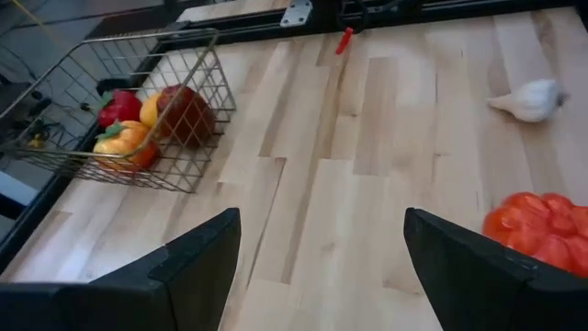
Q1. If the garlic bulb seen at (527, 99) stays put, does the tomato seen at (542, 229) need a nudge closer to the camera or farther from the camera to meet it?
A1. farther

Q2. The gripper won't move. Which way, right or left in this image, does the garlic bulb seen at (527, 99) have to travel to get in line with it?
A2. left

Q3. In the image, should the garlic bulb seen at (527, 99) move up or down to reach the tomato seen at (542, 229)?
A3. down

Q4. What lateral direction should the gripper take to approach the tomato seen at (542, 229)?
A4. right

